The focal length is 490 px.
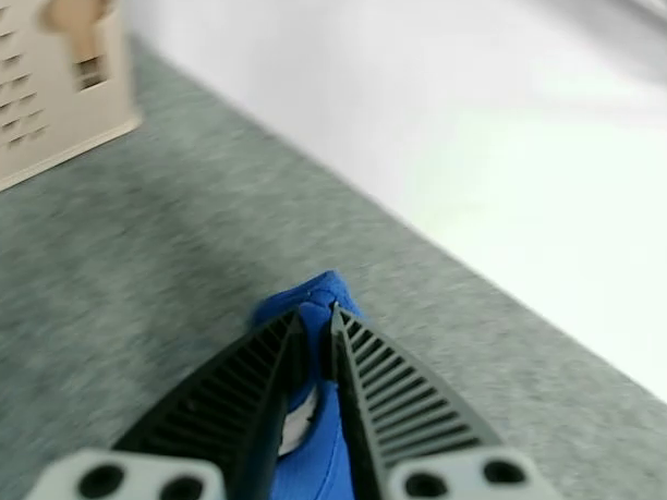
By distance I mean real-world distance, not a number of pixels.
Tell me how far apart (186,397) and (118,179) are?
302 mm

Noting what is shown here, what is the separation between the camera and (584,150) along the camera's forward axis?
11.58 inches

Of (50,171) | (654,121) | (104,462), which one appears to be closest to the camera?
(104,462)

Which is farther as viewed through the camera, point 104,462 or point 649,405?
point 649,405

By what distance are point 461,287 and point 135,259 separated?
0.242m

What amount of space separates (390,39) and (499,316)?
0.718ft

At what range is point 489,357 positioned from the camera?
14.41 inches

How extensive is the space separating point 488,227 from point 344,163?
4.94 inches

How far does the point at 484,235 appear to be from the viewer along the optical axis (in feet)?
1.240

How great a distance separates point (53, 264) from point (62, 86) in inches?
4.71

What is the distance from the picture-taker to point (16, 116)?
32.1 cm

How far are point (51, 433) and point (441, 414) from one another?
26.5 centimetres

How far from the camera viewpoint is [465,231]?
1.262 feet

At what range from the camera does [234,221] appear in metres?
0.368

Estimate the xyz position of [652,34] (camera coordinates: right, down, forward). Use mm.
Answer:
(154, -104, 240)

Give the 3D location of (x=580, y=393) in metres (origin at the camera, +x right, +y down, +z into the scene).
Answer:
(0.184, 0.107, 0.376)

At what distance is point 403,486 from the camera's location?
73 mm

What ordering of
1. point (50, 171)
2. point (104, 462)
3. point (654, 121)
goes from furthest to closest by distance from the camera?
point (50, 171) → point (654, 121) → point (104, 462)

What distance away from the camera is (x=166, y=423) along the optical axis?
8.7 cm

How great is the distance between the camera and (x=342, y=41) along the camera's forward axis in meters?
0.335

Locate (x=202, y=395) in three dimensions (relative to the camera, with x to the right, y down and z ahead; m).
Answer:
(-0.025, 0.028, 0.095)

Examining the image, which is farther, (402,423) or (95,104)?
(95,104)
